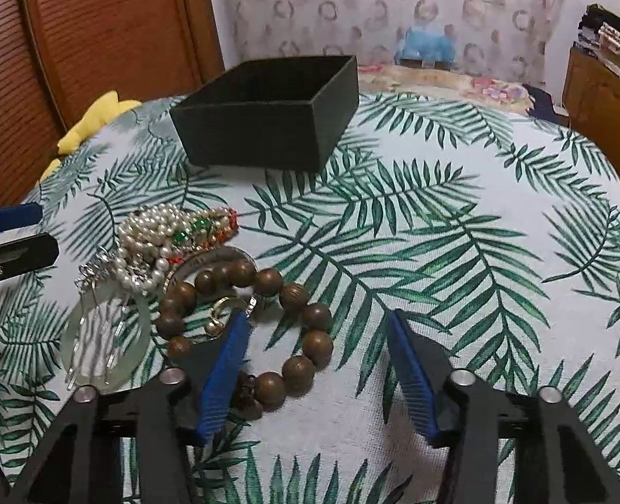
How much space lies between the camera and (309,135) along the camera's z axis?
19.9cm

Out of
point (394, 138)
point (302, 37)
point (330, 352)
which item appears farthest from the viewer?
point (302, 37)

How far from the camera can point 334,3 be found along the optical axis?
5.041 feet

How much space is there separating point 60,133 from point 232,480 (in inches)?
43.41

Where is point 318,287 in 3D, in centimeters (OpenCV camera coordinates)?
(0.4, 1.8, 16.0)

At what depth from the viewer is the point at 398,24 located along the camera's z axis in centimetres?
153.0

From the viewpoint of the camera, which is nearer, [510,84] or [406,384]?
[406,384]

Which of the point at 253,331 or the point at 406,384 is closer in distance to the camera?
the point at 406,384

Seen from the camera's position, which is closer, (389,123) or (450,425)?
(450,425)

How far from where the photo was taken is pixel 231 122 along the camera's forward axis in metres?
0.21

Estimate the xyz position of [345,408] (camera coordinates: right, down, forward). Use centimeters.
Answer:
(1.4, 6.5, 11.8)

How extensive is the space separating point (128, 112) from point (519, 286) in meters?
0.57

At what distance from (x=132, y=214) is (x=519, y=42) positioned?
216.3 cm

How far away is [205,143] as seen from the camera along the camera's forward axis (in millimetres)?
234

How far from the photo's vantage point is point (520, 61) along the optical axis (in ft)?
4.40

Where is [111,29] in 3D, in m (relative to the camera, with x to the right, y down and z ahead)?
(-0.719, -0.778, 0.721)

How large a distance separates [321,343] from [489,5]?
2.13m

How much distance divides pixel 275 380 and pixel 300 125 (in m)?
0.16

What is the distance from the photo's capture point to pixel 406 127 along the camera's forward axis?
0.26m

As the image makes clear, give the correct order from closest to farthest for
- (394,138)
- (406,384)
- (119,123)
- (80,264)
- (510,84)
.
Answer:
(406,384) < (80,264) < (394,138) < (119,123) < (510,84)

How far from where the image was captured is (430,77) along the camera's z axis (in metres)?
1.10

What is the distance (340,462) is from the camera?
0.10m

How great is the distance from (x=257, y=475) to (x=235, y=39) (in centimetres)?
255.4
